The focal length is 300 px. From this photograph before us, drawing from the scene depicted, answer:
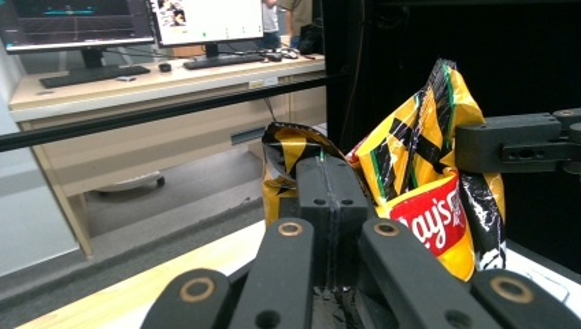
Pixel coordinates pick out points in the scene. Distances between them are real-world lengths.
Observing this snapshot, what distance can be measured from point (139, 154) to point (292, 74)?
33.98 inches

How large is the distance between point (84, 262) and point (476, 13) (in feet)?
6.483

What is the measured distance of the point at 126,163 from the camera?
1353 mm

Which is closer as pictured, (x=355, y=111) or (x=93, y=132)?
(x=93, y=132)

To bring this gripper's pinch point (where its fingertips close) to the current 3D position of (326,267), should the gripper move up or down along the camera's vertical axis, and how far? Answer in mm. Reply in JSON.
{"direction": "down", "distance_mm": 22}

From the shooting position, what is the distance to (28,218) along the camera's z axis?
3.881 feet

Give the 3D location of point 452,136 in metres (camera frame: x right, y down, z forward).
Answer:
(0.089, -0.016, 0.163)

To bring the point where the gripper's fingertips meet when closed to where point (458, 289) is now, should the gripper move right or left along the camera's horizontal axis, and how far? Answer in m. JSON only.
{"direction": "right", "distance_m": 0.020}

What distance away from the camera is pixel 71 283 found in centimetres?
125.3

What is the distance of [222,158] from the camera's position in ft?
7.382

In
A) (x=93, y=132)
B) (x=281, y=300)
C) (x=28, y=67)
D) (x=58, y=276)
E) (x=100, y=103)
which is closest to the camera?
(x=281, y=300)

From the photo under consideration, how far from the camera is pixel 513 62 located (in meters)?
1.099

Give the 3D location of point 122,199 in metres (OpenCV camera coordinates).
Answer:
(-1.020, 0.211, 1.793)

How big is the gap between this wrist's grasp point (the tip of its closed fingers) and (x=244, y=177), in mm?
1899

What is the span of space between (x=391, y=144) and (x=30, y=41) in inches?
68.11

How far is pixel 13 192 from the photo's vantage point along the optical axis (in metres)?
1.125

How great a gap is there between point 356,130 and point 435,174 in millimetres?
1472

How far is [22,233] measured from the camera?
3.906 ft

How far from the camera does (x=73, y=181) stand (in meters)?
1.254

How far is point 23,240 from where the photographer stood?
3.943 feet

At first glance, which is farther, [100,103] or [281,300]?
[100,103]

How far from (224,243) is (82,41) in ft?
4.537

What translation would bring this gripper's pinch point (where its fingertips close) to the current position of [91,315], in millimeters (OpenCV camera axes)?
(-317, 226, 341)

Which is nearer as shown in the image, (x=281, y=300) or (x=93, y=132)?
(x=281, y=300)

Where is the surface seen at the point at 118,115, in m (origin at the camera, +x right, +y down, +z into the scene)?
(-0.565, -0.160, 0.969)

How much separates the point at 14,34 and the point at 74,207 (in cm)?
77.9

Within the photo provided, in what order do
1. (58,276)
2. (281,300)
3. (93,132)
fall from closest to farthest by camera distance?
(281,300)
(93,132)
(58,276)
